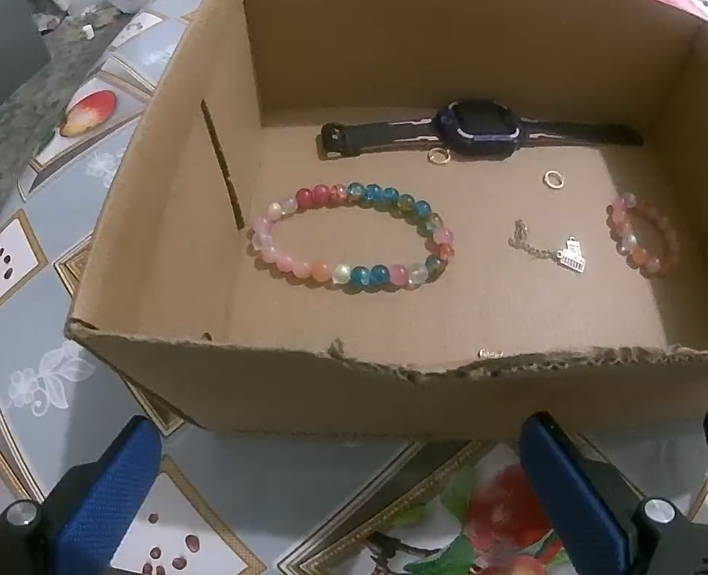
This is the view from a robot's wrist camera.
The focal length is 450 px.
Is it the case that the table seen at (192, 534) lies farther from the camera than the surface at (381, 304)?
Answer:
No.
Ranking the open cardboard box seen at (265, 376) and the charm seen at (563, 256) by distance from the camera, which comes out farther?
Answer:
The charm.
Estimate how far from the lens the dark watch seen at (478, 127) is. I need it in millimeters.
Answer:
About 255 millimeters.
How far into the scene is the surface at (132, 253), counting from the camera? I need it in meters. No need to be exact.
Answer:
About 0.11 meters.
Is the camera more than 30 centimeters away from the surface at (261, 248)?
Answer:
No.
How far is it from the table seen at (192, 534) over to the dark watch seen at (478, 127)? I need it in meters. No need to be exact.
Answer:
About 0.27 meters.
